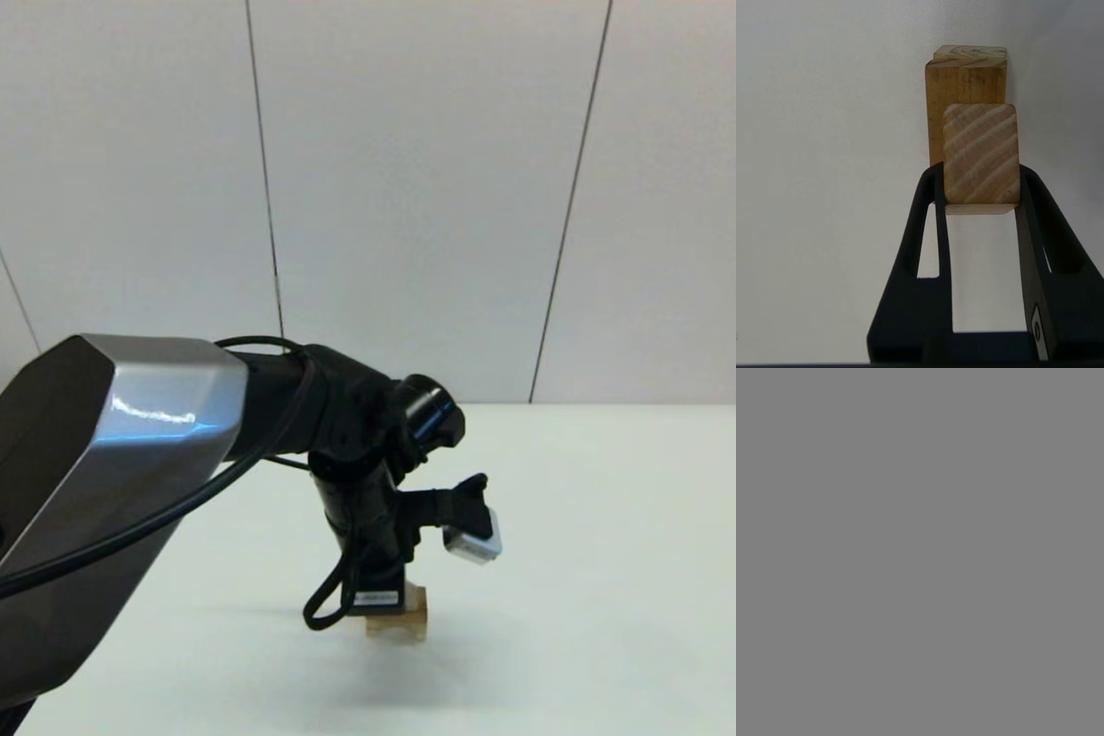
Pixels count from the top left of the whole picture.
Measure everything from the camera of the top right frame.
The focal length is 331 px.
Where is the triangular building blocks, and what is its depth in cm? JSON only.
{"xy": [980, 148], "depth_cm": 10.0}
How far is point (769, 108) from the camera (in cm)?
17.7
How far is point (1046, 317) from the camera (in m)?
0.067
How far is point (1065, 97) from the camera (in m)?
0.157
